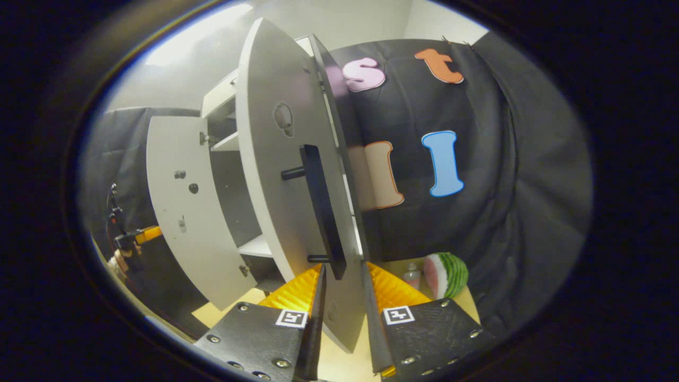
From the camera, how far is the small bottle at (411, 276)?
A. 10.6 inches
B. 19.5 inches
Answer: B
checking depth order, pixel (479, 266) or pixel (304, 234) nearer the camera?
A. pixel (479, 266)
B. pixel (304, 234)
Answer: B
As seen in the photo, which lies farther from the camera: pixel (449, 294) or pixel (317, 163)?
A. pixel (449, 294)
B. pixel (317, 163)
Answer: A
